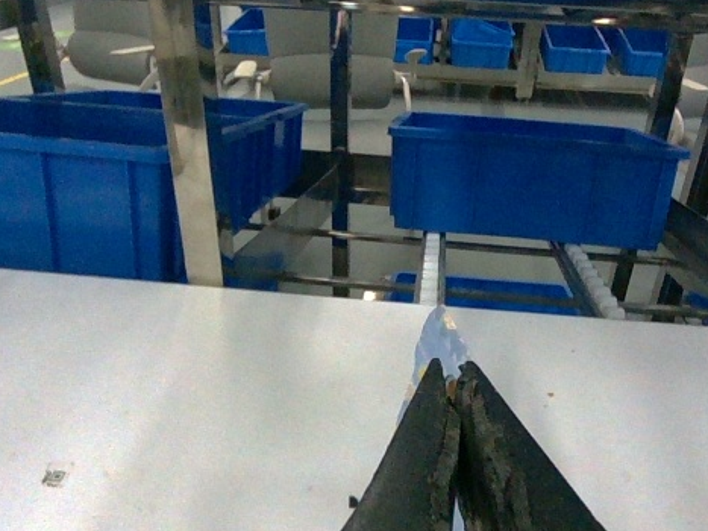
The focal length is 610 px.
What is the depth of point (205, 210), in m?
0.577
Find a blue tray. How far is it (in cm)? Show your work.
Position in the image: (470, 175)
Opposite edges: (391, 168), (671, 191)
Apparent size = √((671 - 391)² + (191 - 168)²) = 281 px
Physical size ≈ 44.3 cm
Distance from the camera = focal length × physical size / apparent size = 610 × 44.3 / 281 = 96.2 cm
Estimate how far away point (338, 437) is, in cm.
45.4
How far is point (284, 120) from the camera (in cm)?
109.1
